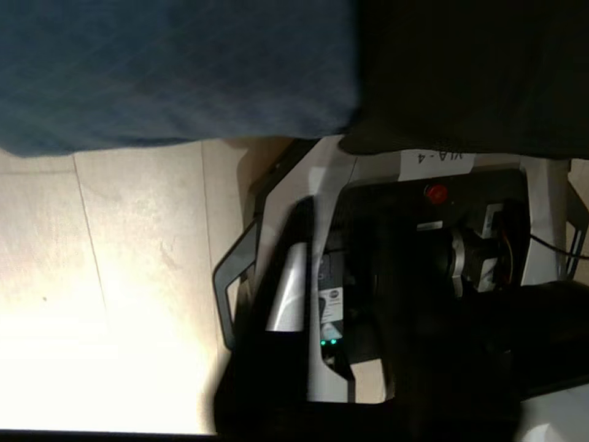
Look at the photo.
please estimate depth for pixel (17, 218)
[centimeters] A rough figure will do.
66 cm.

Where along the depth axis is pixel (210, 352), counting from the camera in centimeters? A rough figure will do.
86 cm.

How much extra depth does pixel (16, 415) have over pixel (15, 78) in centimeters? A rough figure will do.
72 cm.

